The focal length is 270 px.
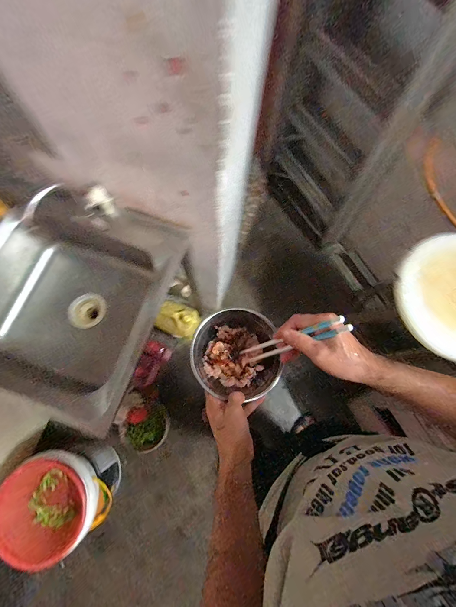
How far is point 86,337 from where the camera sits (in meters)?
0.89

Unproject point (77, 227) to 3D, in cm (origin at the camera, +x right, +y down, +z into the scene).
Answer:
(-44.8, -22.7, 80.5)

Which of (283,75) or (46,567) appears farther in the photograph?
(283,75)

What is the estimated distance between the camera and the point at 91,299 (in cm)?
87.9

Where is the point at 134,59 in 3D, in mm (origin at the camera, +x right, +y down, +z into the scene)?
(-125, -326, 361)

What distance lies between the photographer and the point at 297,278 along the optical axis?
196.6 cm

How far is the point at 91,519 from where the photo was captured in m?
0.96

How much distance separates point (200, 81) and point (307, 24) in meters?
1.17

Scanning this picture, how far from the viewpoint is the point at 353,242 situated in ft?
5.30

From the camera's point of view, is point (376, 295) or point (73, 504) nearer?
point (73, 504)

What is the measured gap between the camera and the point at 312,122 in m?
1.34

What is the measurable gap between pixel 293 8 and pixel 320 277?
1.33 m

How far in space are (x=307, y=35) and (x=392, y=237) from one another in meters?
0.97

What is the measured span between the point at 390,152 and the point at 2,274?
4.825 ft

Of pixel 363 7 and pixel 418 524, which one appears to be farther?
pixel 363 7

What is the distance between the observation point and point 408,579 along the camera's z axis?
0.626ft

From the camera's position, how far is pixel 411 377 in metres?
0.34

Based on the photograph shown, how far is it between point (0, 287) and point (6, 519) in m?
0.83

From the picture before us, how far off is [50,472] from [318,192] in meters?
1.86

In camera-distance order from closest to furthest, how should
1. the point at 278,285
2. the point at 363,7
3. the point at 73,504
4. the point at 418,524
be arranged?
the point at 418,524 < the point at 363,7 < the point at 73,504 < the point at 278,285

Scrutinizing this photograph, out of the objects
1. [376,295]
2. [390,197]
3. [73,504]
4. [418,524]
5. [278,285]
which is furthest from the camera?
[278,285]

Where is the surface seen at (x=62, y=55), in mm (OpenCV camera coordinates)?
(-235, -353, 382)

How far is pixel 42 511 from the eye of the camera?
1.01 m
